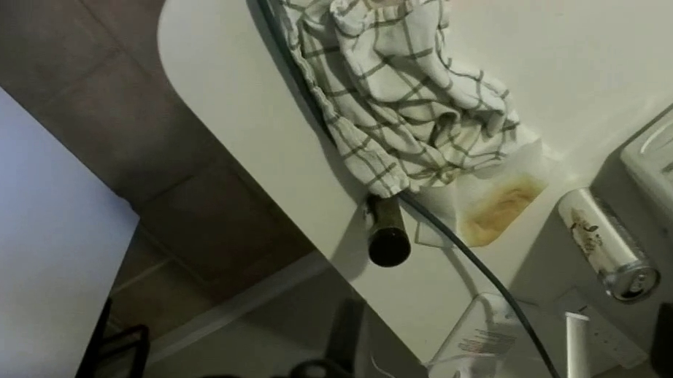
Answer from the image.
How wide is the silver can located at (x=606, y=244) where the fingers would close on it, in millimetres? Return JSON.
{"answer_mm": 52}

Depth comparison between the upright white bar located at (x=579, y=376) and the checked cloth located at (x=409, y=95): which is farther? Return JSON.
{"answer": "upright white bar"}

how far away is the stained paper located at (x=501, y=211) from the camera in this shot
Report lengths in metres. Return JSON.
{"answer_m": 0.654}

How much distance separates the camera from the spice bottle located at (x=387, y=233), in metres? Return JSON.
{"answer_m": 0.552}

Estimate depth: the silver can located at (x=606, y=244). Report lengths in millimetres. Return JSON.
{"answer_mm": 578}

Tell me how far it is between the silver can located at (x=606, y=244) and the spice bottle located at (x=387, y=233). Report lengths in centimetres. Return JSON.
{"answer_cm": 23.7}

